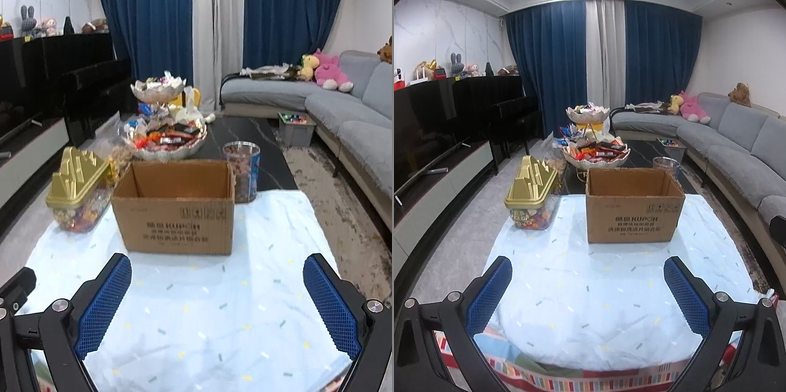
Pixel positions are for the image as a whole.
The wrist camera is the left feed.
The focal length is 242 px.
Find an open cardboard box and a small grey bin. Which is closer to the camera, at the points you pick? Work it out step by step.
Open cardboard box: pixel (177, 209), depth ≈ 42.3 cm
Small grey bin: pixel (296, 127), depth ≈ 178.9 cm
Compare the depths: 42.3 < 178.9
Closer to the camera: open cardboard box
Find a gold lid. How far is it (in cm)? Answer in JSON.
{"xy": [79, 193], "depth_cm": 51.0}
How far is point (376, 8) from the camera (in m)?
1.569
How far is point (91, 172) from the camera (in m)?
0.574
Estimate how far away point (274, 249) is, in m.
0.508
